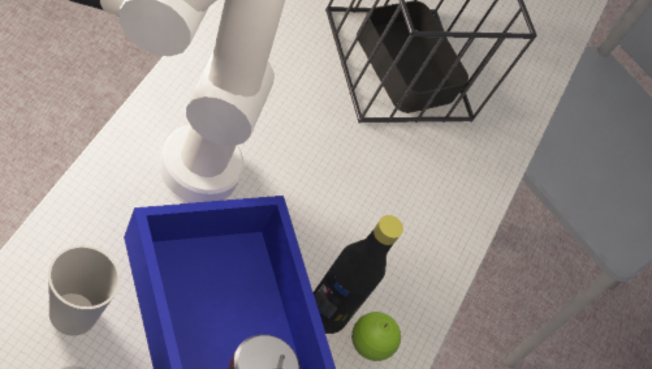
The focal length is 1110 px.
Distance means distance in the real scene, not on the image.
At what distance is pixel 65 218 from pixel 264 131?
0.326m

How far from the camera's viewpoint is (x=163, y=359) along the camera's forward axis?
1.293 meters

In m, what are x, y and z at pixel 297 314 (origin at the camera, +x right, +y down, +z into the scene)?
(-0.036, 0.164, 1.399)

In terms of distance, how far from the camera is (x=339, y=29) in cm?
170.7

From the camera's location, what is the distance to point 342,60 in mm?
1695

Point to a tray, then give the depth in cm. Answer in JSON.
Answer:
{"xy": [411, 58], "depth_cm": 175.3}

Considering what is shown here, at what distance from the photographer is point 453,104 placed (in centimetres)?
167.6

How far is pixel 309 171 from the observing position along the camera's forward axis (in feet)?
5.163

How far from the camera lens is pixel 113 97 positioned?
2520mm

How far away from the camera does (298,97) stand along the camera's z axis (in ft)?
5.380

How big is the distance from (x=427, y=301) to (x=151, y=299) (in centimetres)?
40.2

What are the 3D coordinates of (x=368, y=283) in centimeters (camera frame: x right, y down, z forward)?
(5.1, 11.8, 133.3)

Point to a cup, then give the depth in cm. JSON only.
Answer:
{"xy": [81, 287], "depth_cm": 134.2}

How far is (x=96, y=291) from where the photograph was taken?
1.332 metres

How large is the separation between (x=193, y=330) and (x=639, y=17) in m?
1.348
